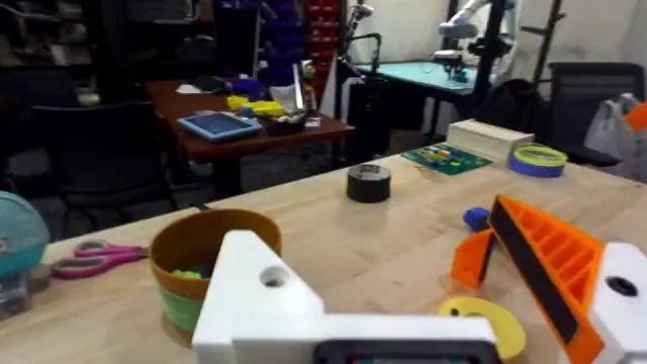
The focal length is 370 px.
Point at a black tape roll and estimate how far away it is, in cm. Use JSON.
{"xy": [369, 177], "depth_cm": 70.7}
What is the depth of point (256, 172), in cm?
320.3
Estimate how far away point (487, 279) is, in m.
0.501
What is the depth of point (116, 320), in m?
0.420
